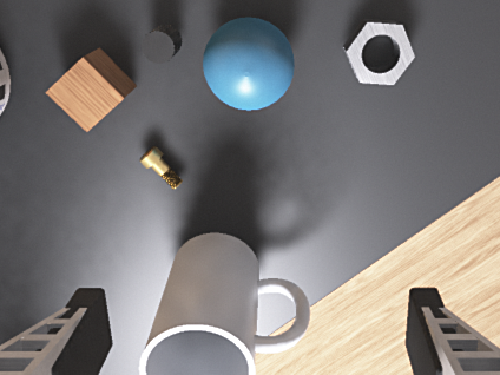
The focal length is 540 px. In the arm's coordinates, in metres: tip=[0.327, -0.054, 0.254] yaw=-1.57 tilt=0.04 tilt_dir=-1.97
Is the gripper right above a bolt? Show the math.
Bolt: pixel (160, 166)
Spot straight below the gripper: (268, 97)
Gap right in the image ≈ -0.077 m
Gap up in the image ≈ -0.058 m
Image right, in the arm's axes = (cos(yaw), sin(yaw)) = (cos(-1.57), sin(-1.57)) = (0.001, -1.000)
Image up, in the arm's axes = (-sin(yaw), cos(yaw)) = (1.000, 0.001)
Move = gap right × image right + gap up × image up = -0.077 × (0.001, -1.000) + (-0.058) × (1.000, 0.001) = (-0.058, 0.077) m
New position = tip + move = (0.327, -0.054) + (-0.058, 0.077) = (0.269, 0.023) m
Distance to move = √((-0.058)² + 0.077²) = 0.096 m
Lined up (within 0.02 m)? 0.096 ≥ 0.02, so no
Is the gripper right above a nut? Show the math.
Nut: pixel (393, 64)
Spot straight below the gripper: (268, 97)
Gap right in the image ≈ 0.081 m
Gap up in the image ≈ 0.012 m
Image right, in the arm's axes = (cos(yaw), sin(yaw)) = (cos(-1.57), sin(-1.57)) = (0.001, -1.000)
Image up, in the arm's axes = (-sin(yaw), cos(yaw)) = (1.000, 0.001)
Move = gap right × image right + gap up × image up = 0.081 × (0.001, -1.000) + 0.012 × (1.000, 0.001) = (0.012, -0.081) m
New position = tip + move = (0.327, -0.054) + (0.012, -0.081) = (0.339, -0.135) m
Distance to move = √(0.012² + (-0.081)²) = 0.082 m
Lined up (within 0.02 m)? 0.082 ≥ 0.02, so no
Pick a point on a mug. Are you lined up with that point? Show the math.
Mug: pixel (219, 304)
Spot straight below the gripper: (268, 97)
Gap right in the image ≈ -0.033 m
Gap up in the image ≈ -0.121 m
Image right, in the arm's axes = (cos(yaw), sin(yaw)) = (cos(-1.57), sin(-1.57)) = (0.001, -1.000)
Image up, in the arm's axes = (-sin(yaw), cos(yaw)) = (1.000, 0.001)
Move = gap right × image right + gap up × image up = -0.033 × (0.001, -1.000) + (-0.121) × (1.000, 0.001) = (-0.121, 0.033) m
New position = tip + move = (0.327, -0.054) + (-0.121, 0.033) = (0.206, -0.021) m
Distance to move = √((-0.121)² + 0.033²) = 0.125 m
Lined up (within 0.02 m)? 0.125 ≥ 0.02, so no
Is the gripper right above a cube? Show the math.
Cube: pixel (91, 89)
Spot straight below the gripper: (268, 97)
Gap right in the image ≈ -0.110 m
Gap up in the image ≈ 0.004 m
Image right, in the arm's axes = (cos(yaw), sin(yaw)) = (cos(-1.57), sin(-1.57)) = (0.001, -1.000)
Image up, in the arm's axes = (-sin(yaw), cos(yaw)) = (1.000, 0.001)
Move = gap right × image right + gap up × image up = -0.110 × (0.001, -1.000) + 0.004 × (1.000, 0.001) = (0.004, 0.110) m
New position = tip + move = (0.327, -0.054) + (0.004, 0.110) = (0.331, 0.056) m
Distance to move = √(0.004² + 0.110²) = 0.110 m
Lined up (within 0.02 m)? 0.110 ≥ 0.02, so no
